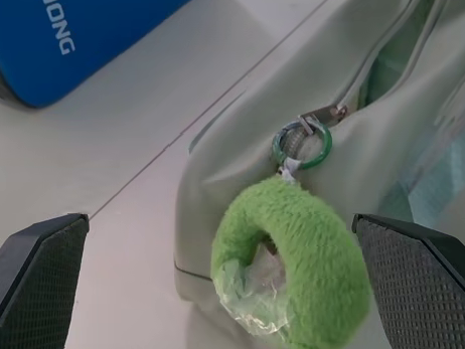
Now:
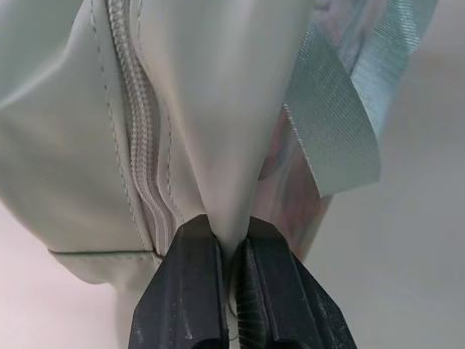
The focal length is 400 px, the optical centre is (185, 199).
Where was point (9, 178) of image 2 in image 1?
[178, 216]
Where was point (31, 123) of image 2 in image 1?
[208, 189]
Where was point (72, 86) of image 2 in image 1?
[242, 176]
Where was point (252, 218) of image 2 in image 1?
on the gripper
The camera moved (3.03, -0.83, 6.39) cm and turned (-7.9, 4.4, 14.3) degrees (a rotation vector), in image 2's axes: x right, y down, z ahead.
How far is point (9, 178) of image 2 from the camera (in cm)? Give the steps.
Match in image 1: (178, 216)
Lens distortion: small
With the camera's turn undone = (178, 216) rotated by (7.9, -4.4, -14.3) degrees = (145, 166)
Shift in x = 145 - 9 = 136 px
Pixels from centre = 145 - 185 = -40 px
Depth = (focal length × move right - pixels from centre × move ahead) / shift = (400 × 3.03 - (-40) × 6.39) / 136 = (1212 - (-255.6)) / 136 = 1467.6 / 136 = 10.8 cm
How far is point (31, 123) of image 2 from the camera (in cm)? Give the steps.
Match in image 1: (208, 189)
Lens distortion: small
With the camera's turn undone = (208, 189) rotated by (7.9, -4.4, -14.3) degrees = (167, 132)
Shift in x = 167 - 31 = 136 px
Pixels from centre = 167 - 185 = -18 px
Depth = (focal length × move right - pixels from centre × move ahead) / shift = (400 × 3.03 - (-18) × 6.39) / 136 = (1212 - (-115.02)) / 136 = 1327.02 / 136 = 9.8 cm
